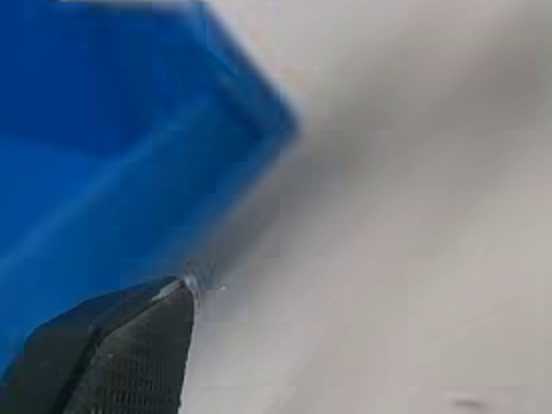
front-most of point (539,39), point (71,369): Point (71,369)
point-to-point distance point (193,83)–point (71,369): 6.5 inches
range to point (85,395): 2.8 inches
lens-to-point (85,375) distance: 2.9 inches
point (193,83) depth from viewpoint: 9.1 inches
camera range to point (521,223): 9.3 inches
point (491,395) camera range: 7.3 inches
